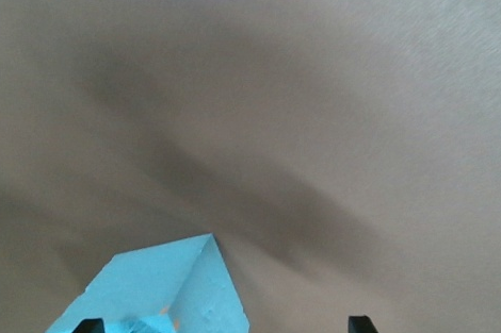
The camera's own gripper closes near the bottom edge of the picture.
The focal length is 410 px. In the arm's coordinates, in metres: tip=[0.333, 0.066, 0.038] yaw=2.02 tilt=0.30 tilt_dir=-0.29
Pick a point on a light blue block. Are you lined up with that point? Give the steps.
Light blue block: at (165, 300)
Going straight down, the gripper lands at: (249, 266)
Gap right in the image ≈ -0.022 m
Gap up in the image ≈ 0.015 m (as if seen from straight overhead; perspective puts the point's pixel below the landing spot)
Image right, in the arm's axes = (cos(yaw), sin(yaw)) = (cos(2.02), sin(2.02)) = (-0.434, 0.901)
Image up, in the arm's axes = (-sin(yaw), cos(yaw)) = (-0.901, -0.434)
Move = gap right · image right + gap up · image up = -0.022 · (-0.434, 0.901) + 0.015 · (-0.901, -0.434) = (-0.004, -0.026) m
Goal = tip + move = (0.333, 0.066) + (-0.004, -0.026) = (0.329, 0.040) m
Length of the move = √((-0.004)² + (-0.026)²) = 0.026 m
Lined up (within 0.02 m)? 0.026 ≥ 0.02, so no
